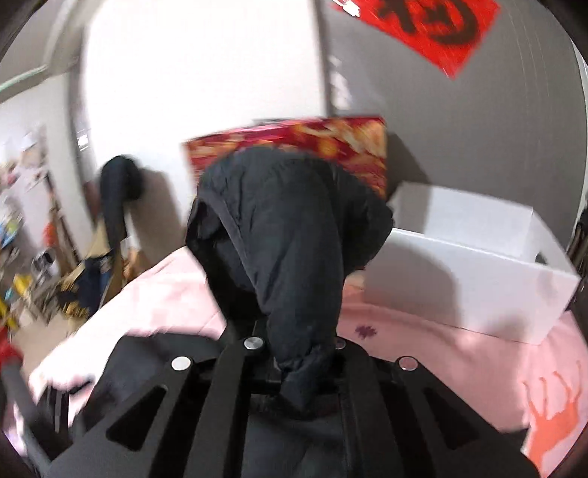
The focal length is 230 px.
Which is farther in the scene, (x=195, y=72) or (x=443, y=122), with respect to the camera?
(x=195, y=72)

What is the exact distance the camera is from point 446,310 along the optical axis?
0.269m

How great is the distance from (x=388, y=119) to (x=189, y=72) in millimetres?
609

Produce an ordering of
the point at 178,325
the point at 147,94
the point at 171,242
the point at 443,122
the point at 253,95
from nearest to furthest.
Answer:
the point at 178,325, the point at 443,122, the point at 253,95, the point at 147,94, the point at 171,242

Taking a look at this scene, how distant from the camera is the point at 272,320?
80 millimetres

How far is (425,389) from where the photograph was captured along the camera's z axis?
5.4cm

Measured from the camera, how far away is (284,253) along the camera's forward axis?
0.080 meters

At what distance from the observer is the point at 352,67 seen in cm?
40.5

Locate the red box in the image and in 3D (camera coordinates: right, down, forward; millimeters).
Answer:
[333, 142], at (60, -149, 331)

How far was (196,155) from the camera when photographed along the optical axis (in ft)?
1.399

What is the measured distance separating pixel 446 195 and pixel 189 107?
0.770 metres

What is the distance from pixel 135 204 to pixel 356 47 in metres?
1.185

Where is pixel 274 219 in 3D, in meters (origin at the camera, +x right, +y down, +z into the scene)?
(-0.007, -0.007, 0.082)

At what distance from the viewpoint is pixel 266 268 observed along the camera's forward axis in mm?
82

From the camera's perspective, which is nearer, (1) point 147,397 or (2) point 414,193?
(1) point 147,397

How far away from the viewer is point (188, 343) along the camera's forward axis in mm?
251

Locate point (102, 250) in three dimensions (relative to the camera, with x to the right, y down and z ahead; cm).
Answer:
(-95.2, 5.3, 85.1)

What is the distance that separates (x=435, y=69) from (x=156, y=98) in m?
0.895
